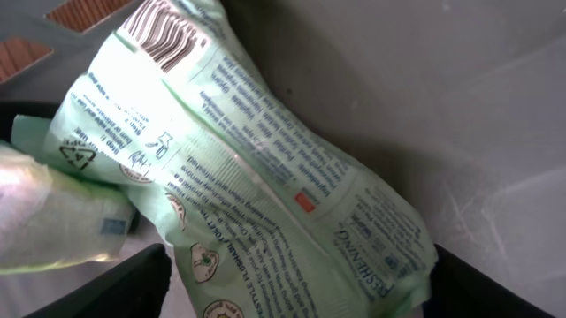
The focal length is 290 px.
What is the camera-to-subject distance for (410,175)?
9.4 cm

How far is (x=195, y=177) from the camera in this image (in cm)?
7.3

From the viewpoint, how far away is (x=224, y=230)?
0.073 meters

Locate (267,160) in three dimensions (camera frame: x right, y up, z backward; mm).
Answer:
(-4, 0, -72)

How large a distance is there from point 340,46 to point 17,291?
0.171m

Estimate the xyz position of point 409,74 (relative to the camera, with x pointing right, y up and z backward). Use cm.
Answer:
(4.0, 2.7, -9.1)

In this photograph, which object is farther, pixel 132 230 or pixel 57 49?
pixel 132 230

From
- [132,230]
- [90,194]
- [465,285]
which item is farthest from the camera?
[132,230]

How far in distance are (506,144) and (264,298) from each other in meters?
0.085

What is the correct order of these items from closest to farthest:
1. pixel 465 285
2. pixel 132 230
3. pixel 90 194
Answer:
pixel 465 285
pixel 90 194
pixel 132 230

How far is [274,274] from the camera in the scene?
2.75 inches

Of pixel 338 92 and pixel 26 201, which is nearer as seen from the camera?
pixel 26 201

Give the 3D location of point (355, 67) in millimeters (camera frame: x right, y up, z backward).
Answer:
(23, 30, -93)

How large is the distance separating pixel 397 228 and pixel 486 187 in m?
0.042

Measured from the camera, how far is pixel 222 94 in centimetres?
7.5

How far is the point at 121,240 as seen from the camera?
0.334 ft

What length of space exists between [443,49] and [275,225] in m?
0.074

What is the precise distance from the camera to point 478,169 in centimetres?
9.0

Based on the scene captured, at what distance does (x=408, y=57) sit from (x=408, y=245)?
0.057m

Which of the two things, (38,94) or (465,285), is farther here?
(38,94)

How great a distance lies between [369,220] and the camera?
7.1cm

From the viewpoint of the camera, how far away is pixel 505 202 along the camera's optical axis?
9.0cm

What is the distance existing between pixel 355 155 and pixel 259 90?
0.041 meters
